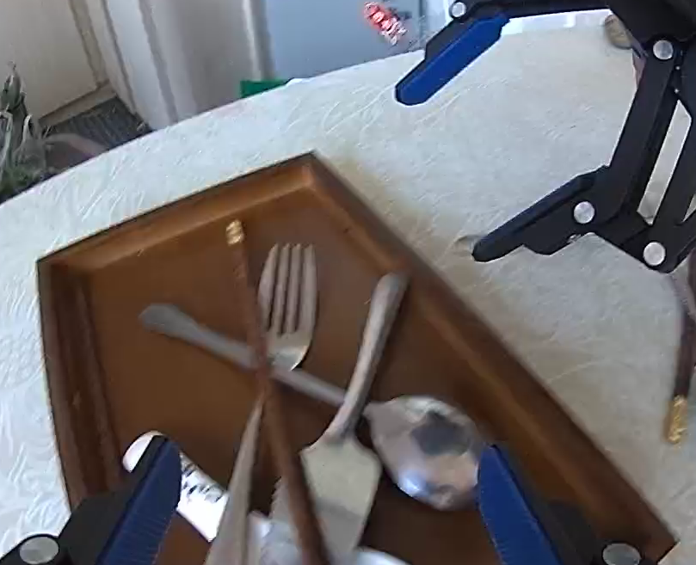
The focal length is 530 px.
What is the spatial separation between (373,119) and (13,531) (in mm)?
362

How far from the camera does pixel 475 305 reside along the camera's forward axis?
253mm

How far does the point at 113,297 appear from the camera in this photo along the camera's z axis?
0.846ft

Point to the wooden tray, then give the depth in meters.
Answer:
(81, 360), 0.221 meters

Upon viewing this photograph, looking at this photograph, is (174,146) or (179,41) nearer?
(174,146)

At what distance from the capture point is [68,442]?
0.178m

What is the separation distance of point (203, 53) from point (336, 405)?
1084 mm

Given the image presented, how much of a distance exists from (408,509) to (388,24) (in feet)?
3.339

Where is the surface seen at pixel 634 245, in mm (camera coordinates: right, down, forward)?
(89, -12, 147)

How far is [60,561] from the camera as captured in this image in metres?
0.065

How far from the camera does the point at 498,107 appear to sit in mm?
406

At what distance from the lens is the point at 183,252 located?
0.920 ft

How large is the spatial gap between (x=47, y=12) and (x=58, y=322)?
1.967 meters

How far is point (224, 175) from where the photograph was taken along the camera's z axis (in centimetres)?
35.5

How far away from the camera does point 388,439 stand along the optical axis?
0.177 meters

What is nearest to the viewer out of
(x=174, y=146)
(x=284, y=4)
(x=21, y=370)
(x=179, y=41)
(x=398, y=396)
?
(x=398, y=396)

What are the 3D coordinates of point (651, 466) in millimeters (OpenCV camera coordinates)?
(127, 74, 183)

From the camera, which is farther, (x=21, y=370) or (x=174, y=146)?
(x=174, y=146)
